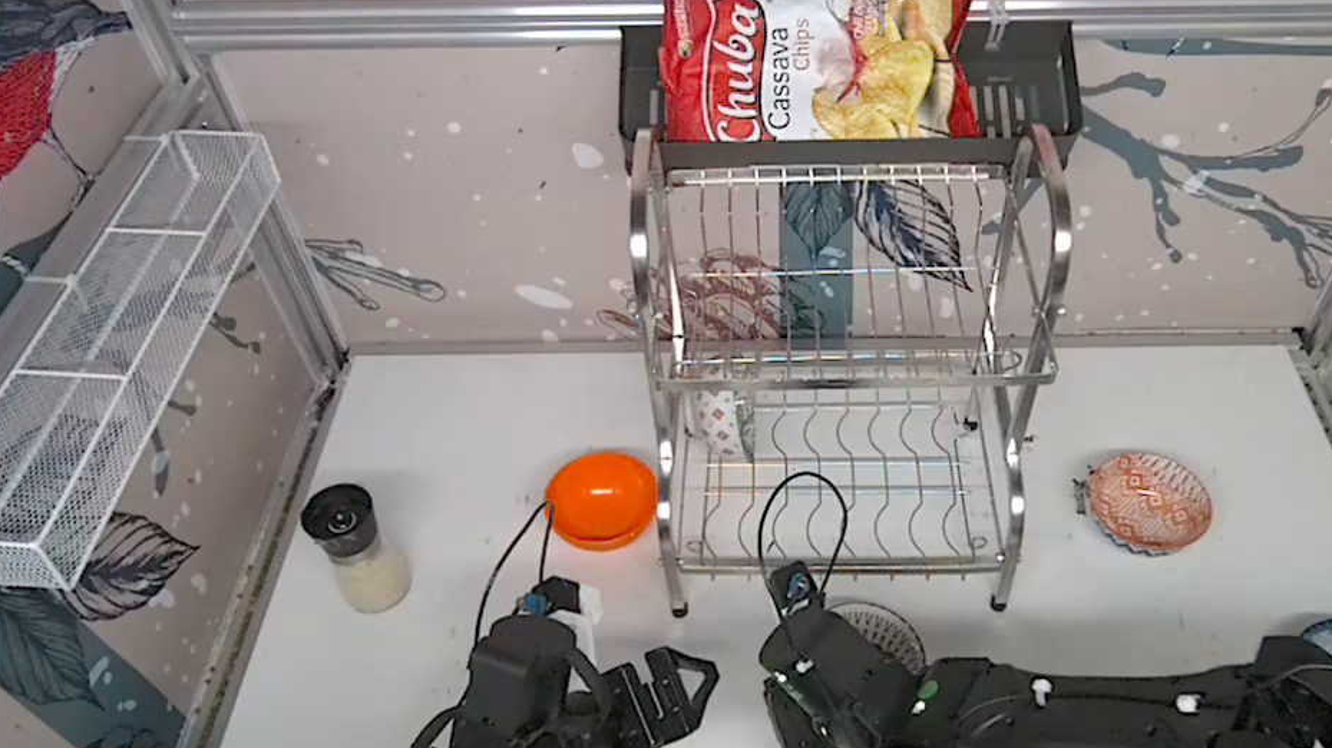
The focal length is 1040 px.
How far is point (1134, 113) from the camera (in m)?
1.071
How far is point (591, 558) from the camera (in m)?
1.012
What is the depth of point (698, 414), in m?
1.019
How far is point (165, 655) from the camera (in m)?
0.977
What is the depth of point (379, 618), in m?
1.013
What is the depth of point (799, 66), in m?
0.910
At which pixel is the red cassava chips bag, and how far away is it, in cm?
(749, 55), 90.5 cm
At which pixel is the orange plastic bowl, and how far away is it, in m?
(601, 500), 1.057 m
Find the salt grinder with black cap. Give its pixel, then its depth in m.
(343, 525), 0.942 m
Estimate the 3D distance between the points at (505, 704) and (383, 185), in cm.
69.1
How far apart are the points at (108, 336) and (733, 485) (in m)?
0.546
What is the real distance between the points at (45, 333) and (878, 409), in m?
0.737
